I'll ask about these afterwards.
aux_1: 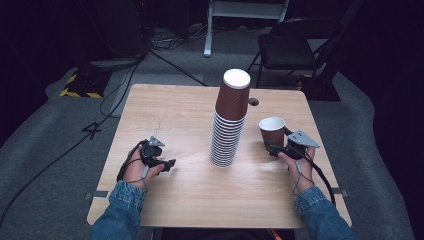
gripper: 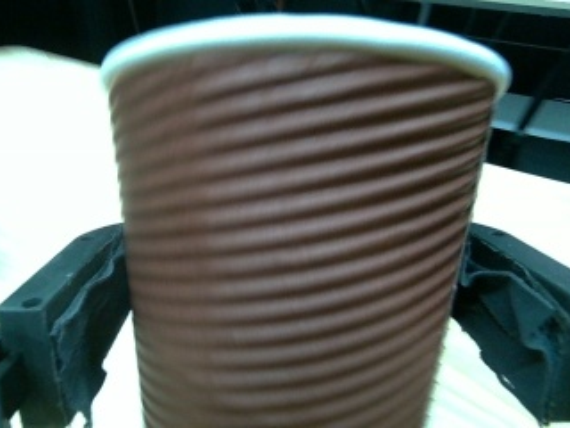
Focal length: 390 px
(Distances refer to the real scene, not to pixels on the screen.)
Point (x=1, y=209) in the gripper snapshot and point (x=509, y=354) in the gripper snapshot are 25.4 centimeters apart.
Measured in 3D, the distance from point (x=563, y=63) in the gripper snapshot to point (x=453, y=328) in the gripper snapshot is 75.2 centimeters.
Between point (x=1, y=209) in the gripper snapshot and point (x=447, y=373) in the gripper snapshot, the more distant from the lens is point (x=1, y=209) in the gripper snapshot.
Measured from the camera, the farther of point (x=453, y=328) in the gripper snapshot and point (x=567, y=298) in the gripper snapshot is point (x=453, y=328) in the gripper snapshot.
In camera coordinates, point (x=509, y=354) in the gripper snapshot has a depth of 7.8 centimeters.
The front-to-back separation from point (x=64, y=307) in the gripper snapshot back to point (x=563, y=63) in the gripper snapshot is 66.4 centimeters.
